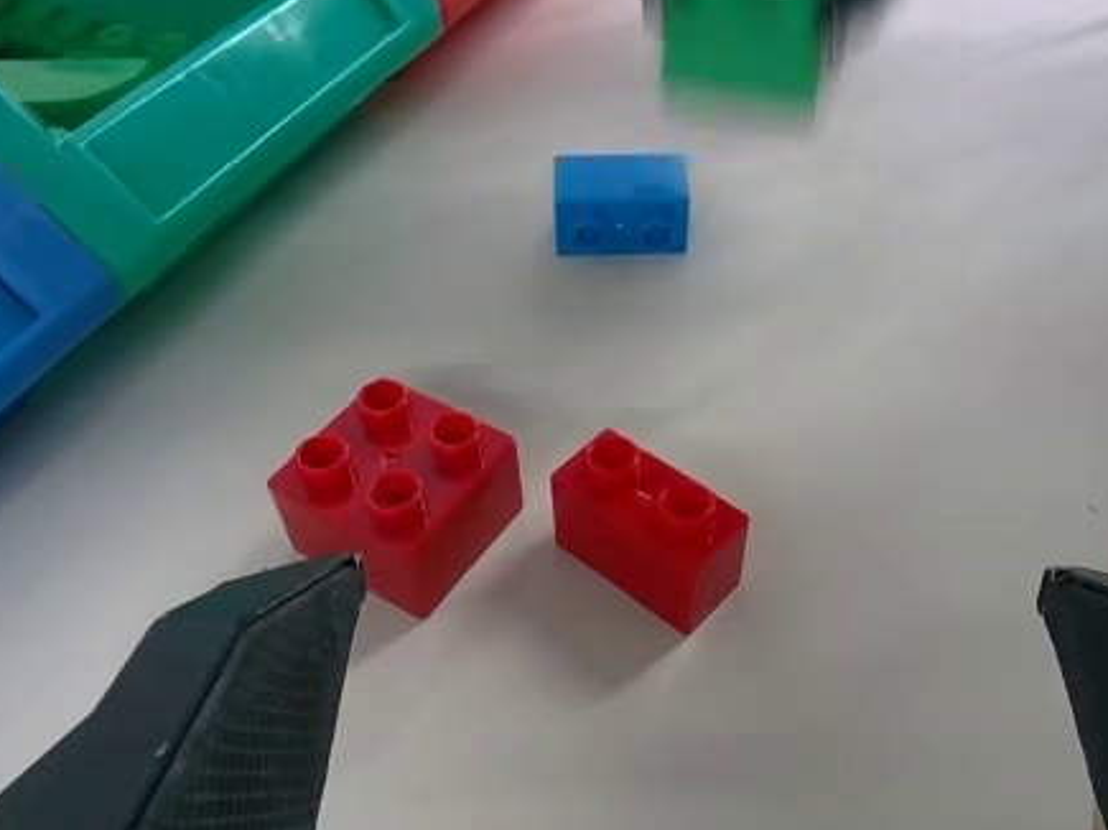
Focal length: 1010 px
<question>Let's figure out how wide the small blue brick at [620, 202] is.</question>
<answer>around 3.3cm</answer>
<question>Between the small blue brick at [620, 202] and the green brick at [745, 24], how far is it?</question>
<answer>around 4.8cm</answer>
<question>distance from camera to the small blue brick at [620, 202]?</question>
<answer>around 24.0cm</answer>
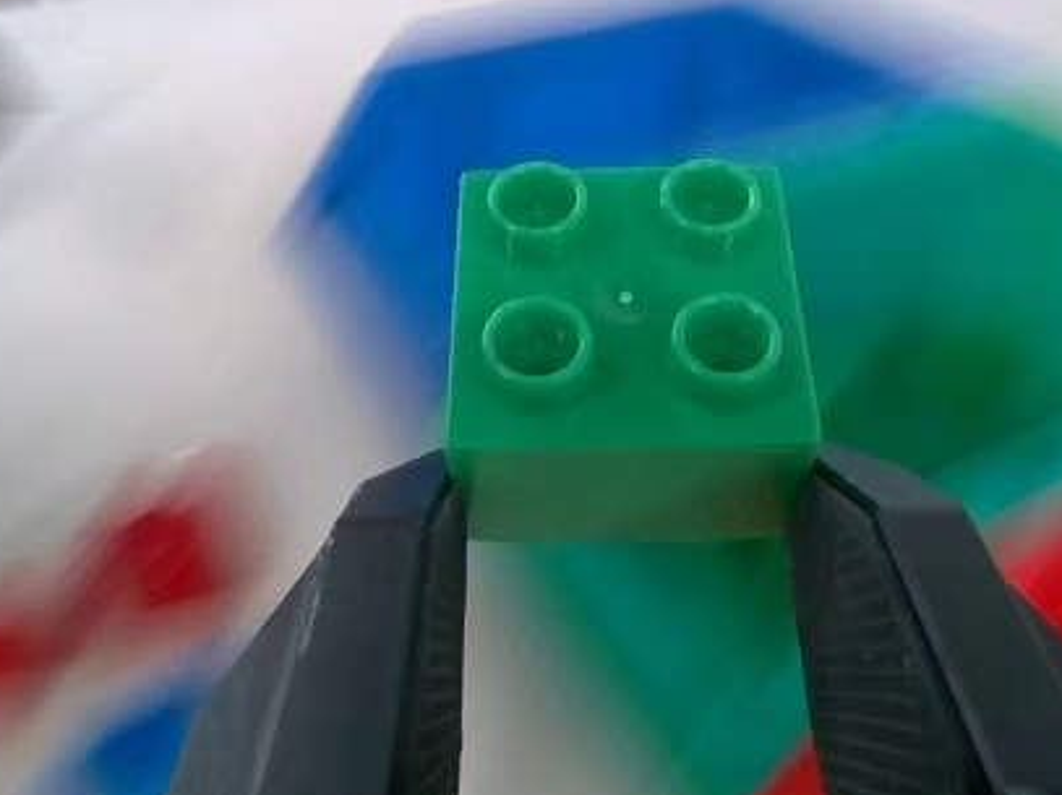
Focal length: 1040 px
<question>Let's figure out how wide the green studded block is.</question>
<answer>around 3.2cm</answer>
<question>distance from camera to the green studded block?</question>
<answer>around 9.3cm</answer>
